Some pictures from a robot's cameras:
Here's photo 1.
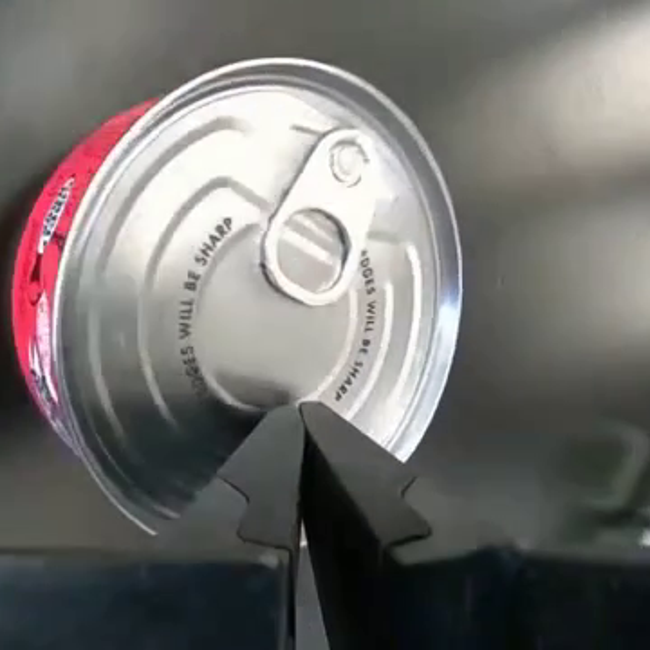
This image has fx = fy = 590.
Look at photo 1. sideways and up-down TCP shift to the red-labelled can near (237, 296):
Left by 0.012m, up by 0.026m
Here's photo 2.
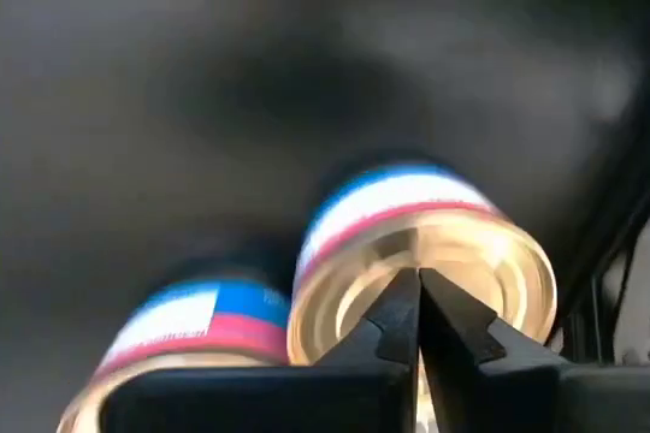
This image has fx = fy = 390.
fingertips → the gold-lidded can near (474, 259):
0.020m
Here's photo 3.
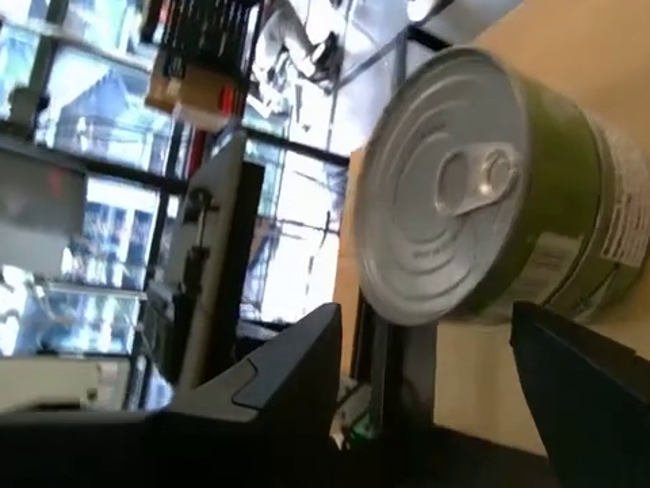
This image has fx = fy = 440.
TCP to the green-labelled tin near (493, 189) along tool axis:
0.021m
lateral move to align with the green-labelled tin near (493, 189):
Right by 0.018m
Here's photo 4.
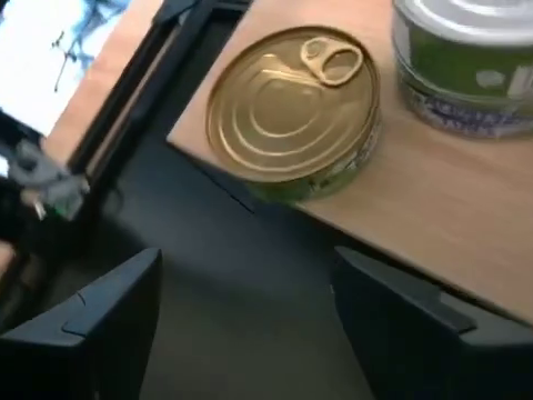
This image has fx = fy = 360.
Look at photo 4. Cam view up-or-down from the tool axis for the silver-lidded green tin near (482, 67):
Up
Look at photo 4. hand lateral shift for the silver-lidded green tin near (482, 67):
Right by 0.077m
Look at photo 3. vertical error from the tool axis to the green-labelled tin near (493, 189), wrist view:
Up by 0.028m
